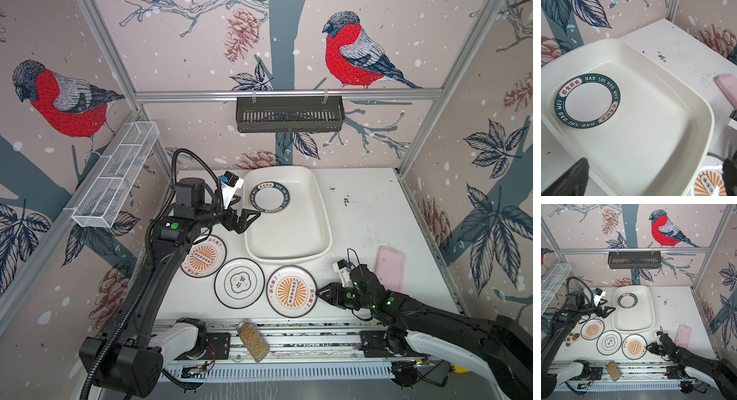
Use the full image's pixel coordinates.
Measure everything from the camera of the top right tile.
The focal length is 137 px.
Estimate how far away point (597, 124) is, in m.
0.373
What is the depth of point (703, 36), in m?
0.810
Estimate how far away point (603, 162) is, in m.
0.347
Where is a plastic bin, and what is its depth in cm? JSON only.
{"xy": [651, 135], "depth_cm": 40.9}
